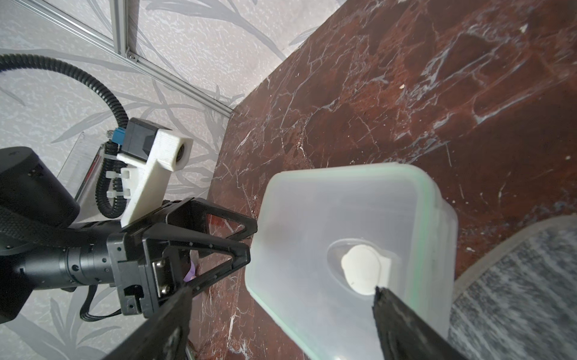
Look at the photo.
Compared with the jaws, the grey cloth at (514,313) is off to the right.
The forward offset of the grey cloth from the gripper's fingertips along the tool axis is 1.5 cm.
Seen from the hand camera, aiming at the grey cloth calls for a shift down.
